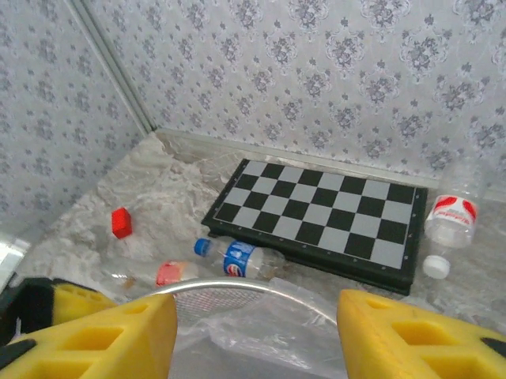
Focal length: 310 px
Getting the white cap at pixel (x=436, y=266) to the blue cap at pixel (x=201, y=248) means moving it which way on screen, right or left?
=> Left.
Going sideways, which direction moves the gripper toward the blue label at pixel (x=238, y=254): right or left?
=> Left.
